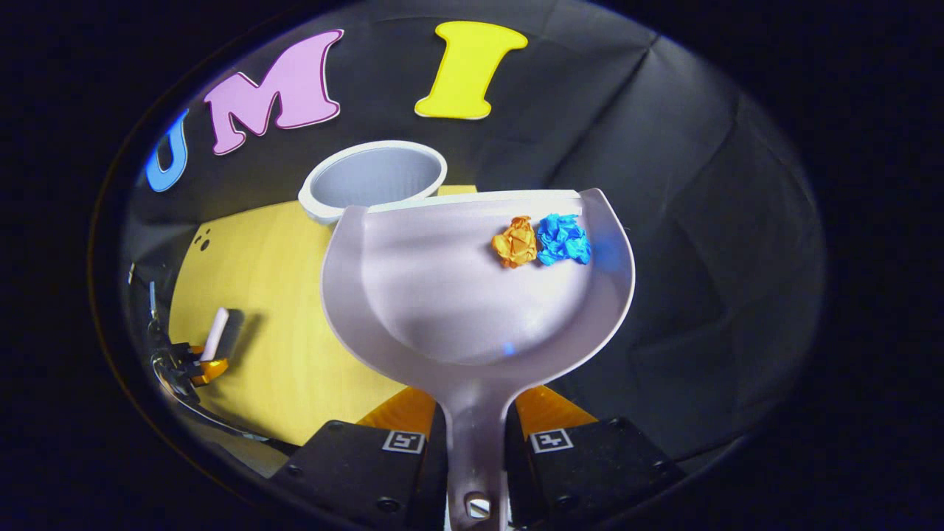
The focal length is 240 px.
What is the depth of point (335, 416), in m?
0.277
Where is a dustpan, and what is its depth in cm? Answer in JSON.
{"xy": [467, 327], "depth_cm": 15.7}
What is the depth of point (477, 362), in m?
0.145
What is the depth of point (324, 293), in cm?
13.0
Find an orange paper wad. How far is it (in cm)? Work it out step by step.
Pixel: (516, 242)
Opposite edges: (496, 251), (535, 233)
Size in the image = sqrt((535 - 496)**2 + (251 - 233)**2) = 43 px
Actual size ~ 3.2 cm
Depth = focal length * actual size / size in the image = 240 * 3.2 / 43 = 17.9 cm
